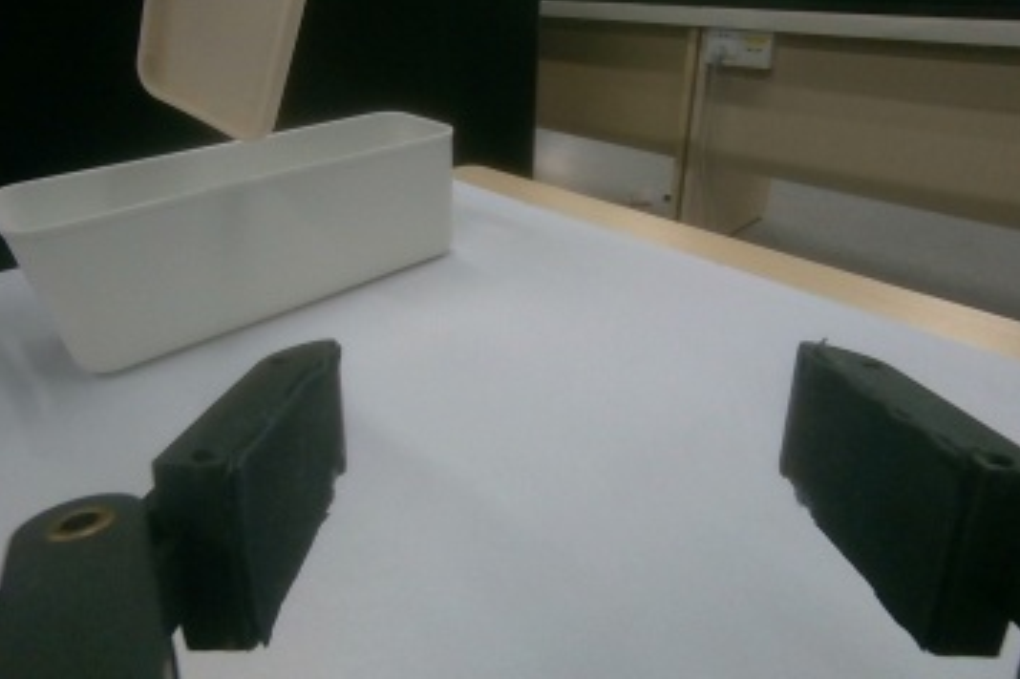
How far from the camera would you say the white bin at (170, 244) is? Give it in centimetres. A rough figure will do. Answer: roughly 34 centimetres
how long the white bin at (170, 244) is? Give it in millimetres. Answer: roughly 252 millimetres
